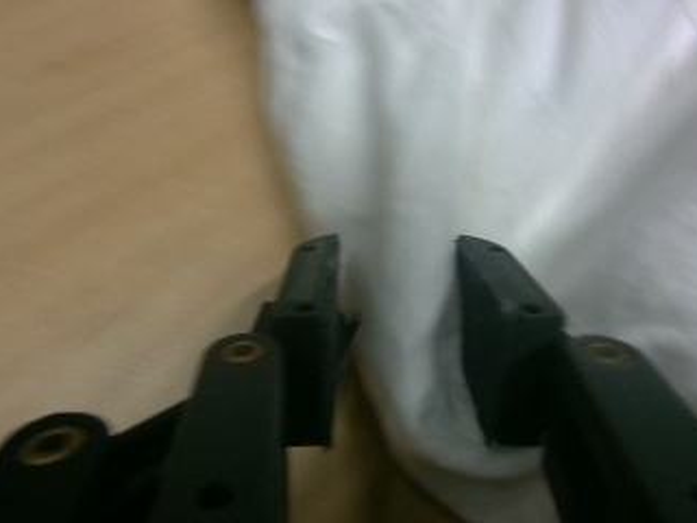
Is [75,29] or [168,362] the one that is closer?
[168,362]

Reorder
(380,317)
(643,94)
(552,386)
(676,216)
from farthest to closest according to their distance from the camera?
(643,94) > (676,216) > (380,317) > (552,386)

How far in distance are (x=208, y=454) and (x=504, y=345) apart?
4.7cm

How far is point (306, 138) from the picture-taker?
0.409 feet

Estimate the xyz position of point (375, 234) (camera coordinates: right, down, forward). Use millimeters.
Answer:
(6, -6, 106)

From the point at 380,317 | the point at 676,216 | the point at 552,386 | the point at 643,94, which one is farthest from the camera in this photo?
the point at 643,94

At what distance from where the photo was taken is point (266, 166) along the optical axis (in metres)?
0.14

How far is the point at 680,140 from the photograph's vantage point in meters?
0.14

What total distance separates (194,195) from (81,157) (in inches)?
1.52

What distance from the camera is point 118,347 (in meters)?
0.12

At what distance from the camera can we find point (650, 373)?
65mm

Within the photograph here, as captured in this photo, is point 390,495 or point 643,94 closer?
point 390,495

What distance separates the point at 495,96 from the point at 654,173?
49mm

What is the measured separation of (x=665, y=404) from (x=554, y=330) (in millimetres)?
18

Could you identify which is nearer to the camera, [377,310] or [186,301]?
[377,310]

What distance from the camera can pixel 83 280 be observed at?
0.13m

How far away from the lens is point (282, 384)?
2.61 inches

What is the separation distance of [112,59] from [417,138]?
111 millimetres

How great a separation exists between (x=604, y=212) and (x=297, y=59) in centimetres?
9.5

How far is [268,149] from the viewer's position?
0.461 ft

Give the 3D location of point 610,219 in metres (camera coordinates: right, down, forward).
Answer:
(0.067, -0.011, 0.119)

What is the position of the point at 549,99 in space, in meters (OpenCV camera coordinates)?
(0.061, -0.049, 0.141)

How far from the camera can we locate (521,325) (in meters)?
0.07
